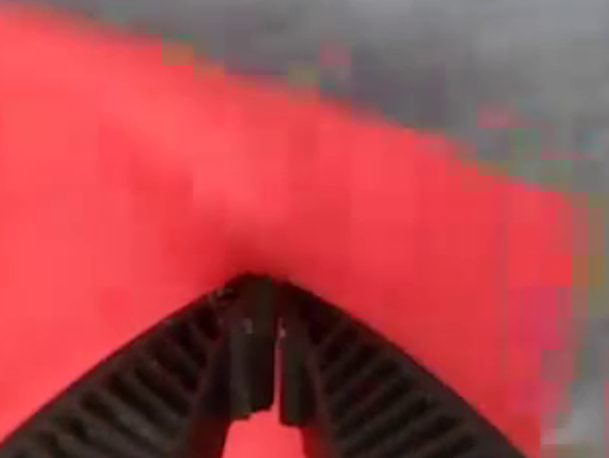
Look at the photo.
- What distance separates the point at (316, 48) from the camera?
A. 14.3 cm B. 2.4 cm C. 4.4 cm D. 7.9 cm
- A.
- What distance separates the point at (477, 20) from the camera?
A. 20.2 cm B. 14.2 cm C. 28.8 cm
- B.
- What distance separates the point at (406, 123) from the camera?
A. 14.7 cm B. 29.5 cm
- A.
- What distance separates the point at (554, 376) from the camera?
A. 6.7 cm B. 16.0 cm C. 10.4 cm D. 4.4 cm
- B.
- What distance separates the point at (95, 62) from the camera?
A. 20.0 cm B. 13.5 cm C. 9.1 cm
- B.
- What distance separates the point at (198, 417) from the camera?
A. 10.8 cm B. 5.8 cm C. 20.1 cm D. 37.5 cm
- A.
